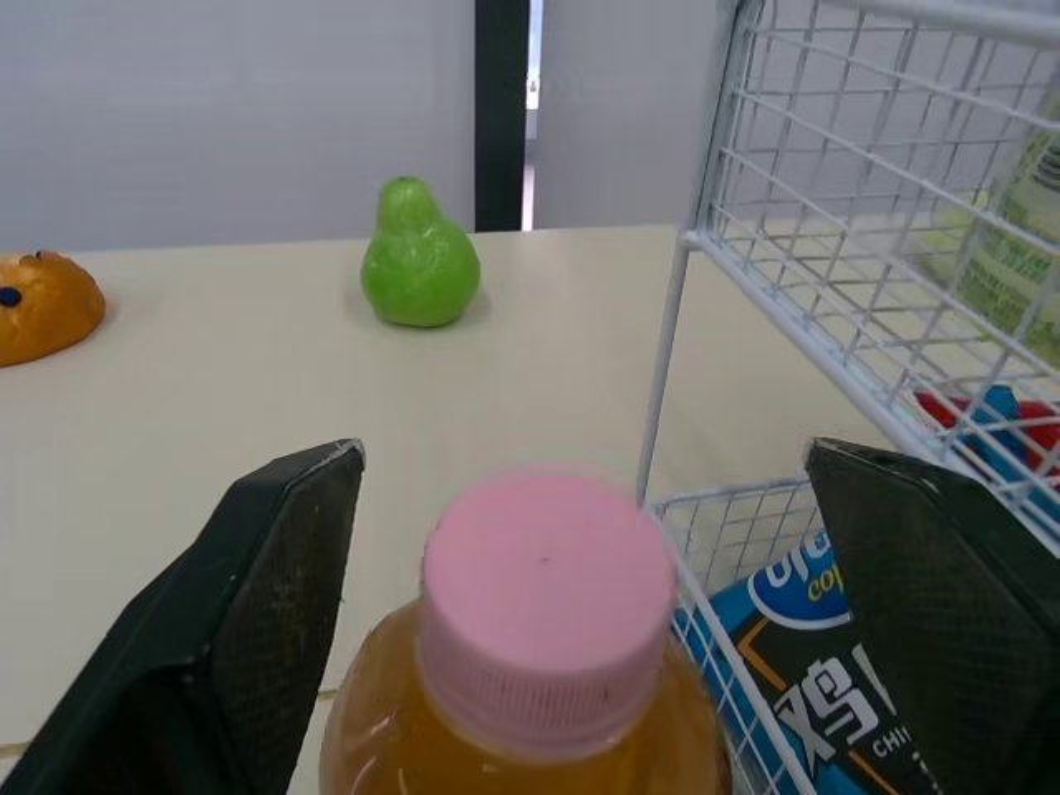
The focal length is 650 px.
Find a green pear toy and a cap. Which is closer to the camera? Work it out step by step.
Green pear toy: at (421, 260), depth: about 38.3 cm
Cap: at (550, 580), depth: about 7.0 cm
Comparison: 7.0 < 38.3
Closer to the camera: cap
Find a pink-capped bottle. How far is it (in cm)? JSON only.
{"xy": [535, 674], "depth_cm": 6.4}
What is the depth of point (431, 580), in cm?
7.0
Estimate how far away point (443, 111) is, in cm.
60.5
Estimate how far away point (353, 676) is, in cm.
9.7
